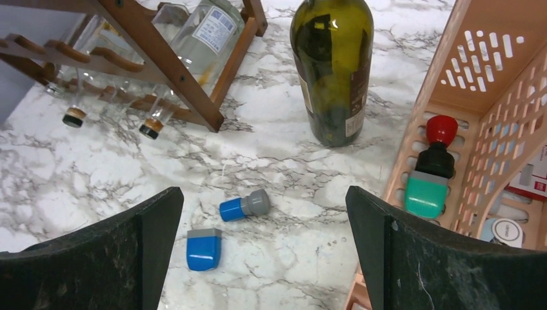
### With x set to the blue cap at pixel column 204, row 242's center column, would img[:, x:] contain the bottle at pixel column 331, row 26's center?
Yes

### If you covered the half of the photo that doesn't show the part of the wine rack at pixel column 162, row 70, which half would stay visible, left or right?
Left

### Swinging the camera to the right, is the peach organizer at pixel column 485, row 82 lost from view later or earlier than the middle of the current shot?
Later

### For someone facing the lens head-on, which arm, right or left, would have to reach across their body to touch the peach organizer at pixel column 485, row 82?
Right

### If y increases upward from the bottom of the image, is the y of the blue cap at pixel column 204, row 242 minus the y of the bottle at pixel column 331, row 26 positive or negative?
Negative

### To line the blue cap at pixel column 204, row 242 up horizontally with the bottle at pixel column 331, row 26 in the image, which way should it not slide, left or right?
Left

